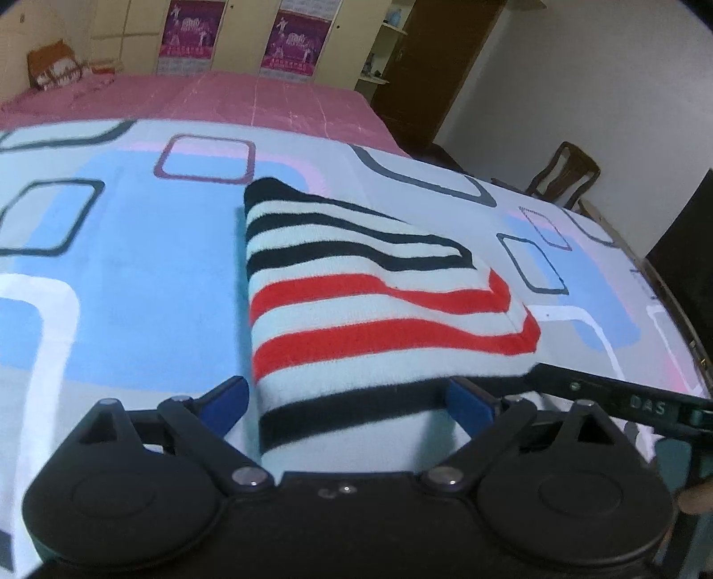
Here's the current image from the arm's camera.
Input: quick q: the folded sweater @ (357, 312) farther from cam than the spot at (336, 374)? True or false?
Output: true
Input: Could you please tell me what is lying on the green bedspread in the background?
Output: The bedspread is pink, not green.
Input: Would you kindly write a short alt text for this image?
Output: A gripper reaches for a folded garment with black, white and red stripes in a bedroom.
Input: depth of the spot at (70, 242)
No need to be exact.
Output: Around 18 cm.
Input: By what amount is the wooden chair @ (562, 178) deeper than the patterned bed sheet @ (112, 267)? No need to be exact.
Output: 173 cm, approximately.
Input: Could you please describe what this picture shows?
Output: A black gripper is positioned at a folded striped knit item on a patterned cloth, with a pink-covered bed, cupboards and a wooden chair in the background.
Input: If I'm looking through this camera, how far away is the pink bed @ (223, 103)? No need to be exact.
Output: It's roughly 104 cm from the lens.
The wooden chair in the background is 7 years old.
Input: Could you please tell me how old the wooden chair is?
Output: The wooden chair is 7 years old.
